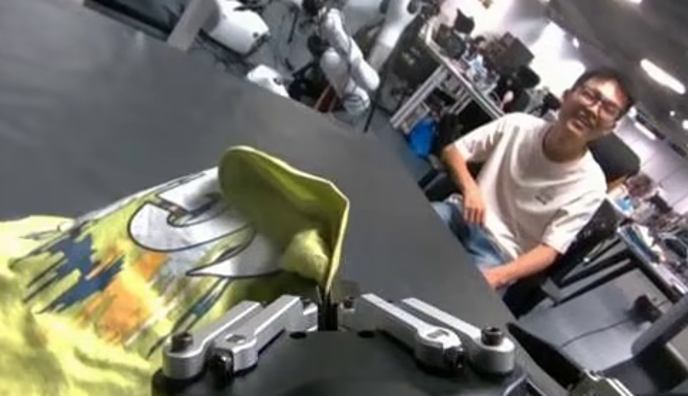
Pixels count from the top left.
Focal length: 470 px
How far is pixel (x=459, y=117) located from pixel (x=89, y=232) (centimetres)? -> roughly 375.5 cm
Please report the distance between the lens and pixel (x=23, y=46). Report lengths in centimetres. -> Close to 36.6 cm.
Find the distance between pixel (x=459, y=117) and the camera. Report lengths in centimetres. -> Pixel (x=459, y=117) sits about 381.6 cm away.
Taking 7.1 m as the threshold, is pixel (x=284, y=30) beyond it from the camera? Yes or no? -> No.
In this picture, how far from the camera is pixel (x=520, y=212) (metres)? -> 1.570 m from the camera.
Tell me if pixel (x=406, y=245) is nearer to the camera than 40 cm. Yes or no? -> No.
